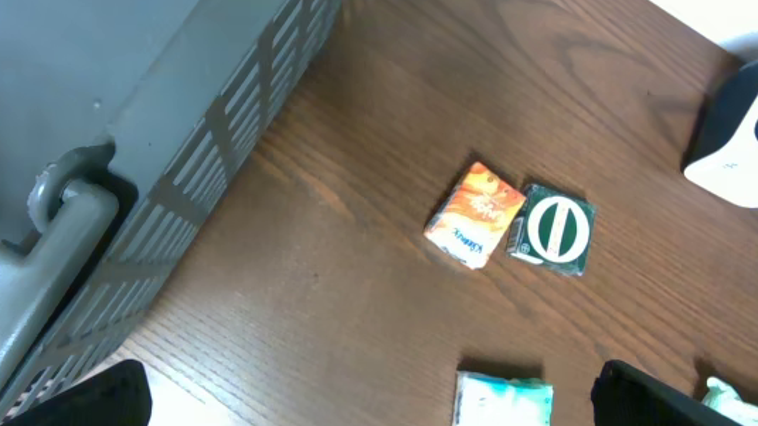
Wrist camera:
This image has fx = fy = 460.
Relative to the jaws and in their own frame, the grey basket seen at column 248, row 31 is 1.9 inches to the left, 2.4 inches up and 5.0 inches forward.
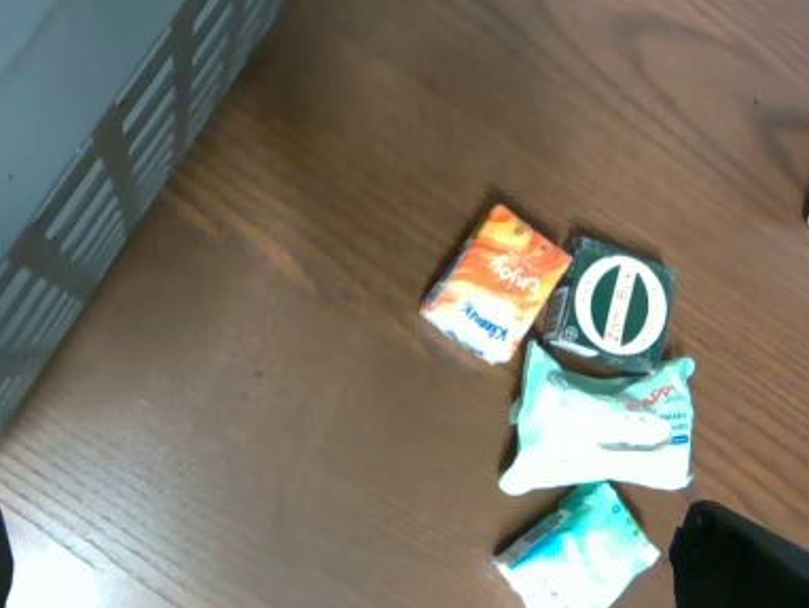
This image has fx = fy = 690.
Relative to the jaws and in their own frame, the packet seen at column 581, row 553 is 5.1 inches to the right, 8.0 inches down and 7.6 inches forward.
